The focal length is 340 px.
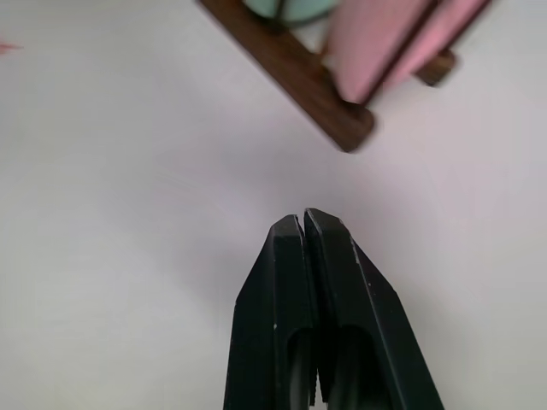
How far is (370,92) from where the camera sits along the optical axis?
158 mm

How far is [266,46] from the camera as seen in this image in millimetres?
215

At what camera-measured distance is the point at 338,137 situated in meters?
0.21

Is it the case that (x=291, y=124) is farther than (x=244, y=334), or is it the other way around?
(x=291, y=124)

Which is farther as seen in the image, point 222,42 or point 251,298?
point 222,42

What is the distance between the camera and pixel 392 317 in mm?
61

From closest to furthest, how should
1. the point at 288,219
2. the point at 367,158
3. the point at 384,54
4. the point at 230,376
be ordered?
1. the point at 230,376
2. the point at 288,219
3. the point at 384,54
4. the point at 367,158

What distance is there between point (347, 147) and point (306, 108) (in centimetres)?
3.7

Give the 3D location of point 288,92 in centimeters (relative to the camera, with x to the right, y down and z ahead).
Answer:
(1.3, -7.4, 22.2)

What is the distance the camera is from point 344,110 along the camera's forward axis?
0.20 metres

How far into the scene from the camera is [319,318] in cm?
6.6

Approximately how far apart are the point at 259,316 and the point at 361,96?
0.430 feet

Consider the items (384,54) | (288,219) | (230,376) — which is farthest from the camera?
(384,54)

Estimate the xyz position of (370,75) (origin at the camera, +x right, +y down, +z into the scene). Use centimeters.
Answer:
(4.4, -5.6, 14.5)

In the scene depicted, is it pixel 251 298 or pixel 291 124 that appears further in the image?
pixel 291 124

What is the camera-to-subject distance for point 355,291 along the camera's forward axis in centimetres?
6.3

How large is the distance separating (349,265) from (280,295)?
16mm

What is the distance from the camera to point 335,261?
0.07 meters

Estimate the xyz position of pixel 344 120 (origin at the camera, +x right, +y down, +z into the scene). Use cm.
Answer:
(4.5, -5.2, 20.5)

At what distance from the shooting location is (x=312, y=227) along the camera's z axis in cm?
8.2

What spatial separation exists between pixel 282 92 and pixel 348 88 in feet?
0.24

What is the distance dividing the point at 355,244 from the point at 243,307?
2.8 centimetres
